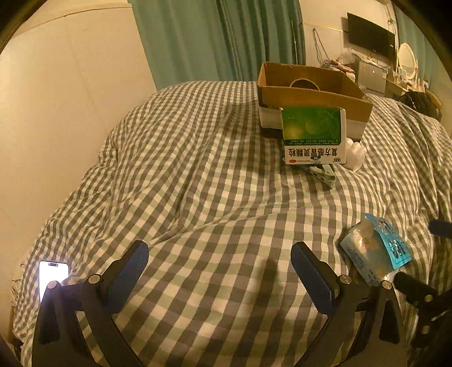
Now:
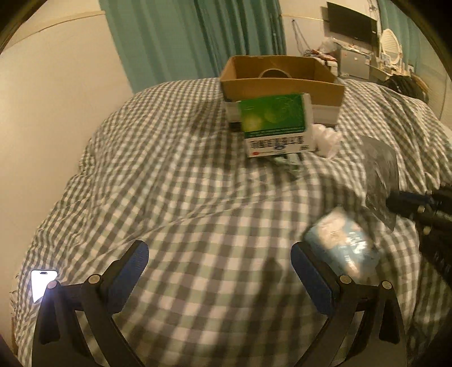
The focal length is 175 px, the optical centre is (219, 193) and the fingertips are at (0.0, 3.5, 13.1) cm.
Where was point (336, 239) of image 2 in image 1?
[367, 245]
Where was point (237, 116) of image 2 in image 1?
[274, 123]
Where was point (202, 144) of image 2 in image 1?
[236, 147]
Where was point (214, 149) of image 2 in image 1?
[248, 152]
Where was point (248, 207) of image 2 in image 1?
[291, 212]
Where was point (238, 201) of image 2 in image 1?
[277, 206]
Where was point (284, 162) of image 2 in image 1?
[319, 172]
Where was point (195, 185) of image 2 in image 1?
[230, 186]
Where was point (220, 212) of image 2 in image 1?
[263, 216]
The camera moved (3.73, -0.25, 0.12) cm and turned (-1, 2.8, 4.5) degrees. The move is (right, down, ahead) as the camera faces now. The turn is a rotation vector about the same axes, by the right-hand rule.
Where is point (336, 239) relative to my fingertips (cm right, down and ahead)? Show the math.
Same point in image 1: (367, 245)
Lens distortion: too large to triangulate
Depth ~ 12.3 cm
Right of the camera ~ 10.2 cm
Down from the camera ~ 4.0 cm
Offset = (right, down, depth) - fingertips = (10.2, 4.0, 12.3) - (0.0, 3.5, 13.1) = (10.2, 0.5, -0.8) cm
Between the fingers? no
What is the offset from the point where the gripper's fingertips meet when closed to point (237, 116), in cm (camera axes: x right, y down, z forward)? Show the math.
Same point in image 1: (274, 123)
Lens distortion: too large to triangulate
Depth ~ 29.5 cm
Right of the camera ~ 3.3 cm
Down from the camera ~ -14.0 cm
Offset = (right, down, depth) - fingertips = (3.3, -14.0, 29.5) - (0.0, 3.5, 13.1) = (3.3, -17.5, 16.4) cm
Between the fingers? no
